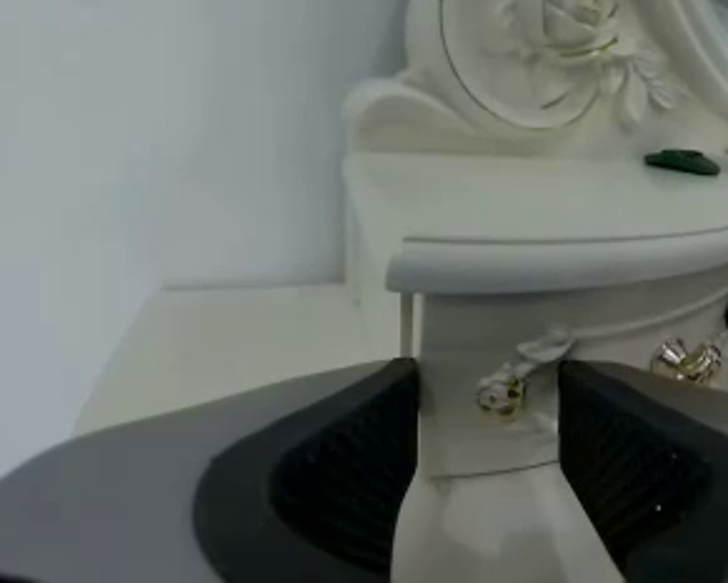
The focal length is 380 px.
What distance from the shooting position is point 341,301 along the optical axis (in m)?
0.244

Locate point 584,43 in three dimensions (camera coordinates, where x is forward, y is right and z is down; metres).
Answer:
(0.149, 0.114, -0.131)

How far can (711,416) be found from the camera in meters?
0.052

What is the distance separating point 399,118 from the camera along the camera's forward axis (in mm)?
176

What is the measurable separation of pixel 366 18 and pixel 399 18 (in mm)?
20

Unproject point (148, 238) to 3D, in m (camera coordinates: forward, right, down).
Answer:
(0.234, -0.133, -0.026)

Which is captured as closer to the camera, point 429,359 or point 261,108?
point 429,359

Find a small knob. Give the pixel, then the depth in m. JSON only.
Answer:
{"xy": [504, 396], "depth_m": 0.105}

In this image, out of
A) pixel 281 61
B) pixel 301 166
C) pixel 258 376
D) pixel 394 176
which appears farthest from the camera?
pixel 301 166

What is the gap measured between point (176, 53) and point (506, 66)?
0.620 ft

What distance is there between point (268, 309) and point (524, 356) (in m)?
0.169

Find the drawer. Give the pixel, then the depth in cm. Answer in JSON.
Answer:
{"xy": [581, 326], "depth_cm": 9.7}

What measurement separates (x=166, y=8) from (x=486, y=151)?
20.2cm

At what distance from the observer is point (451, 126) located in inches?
7.08

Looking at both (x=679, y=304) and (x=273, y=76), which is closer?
(x=679, y=304)

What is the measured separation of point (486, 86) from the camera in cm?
17.2

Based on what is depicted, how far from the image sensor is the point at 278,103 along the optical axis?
0.206m

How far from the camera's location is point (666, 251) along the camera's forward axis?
8.0 cm

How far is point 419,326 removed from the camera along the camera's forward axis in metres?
0.101
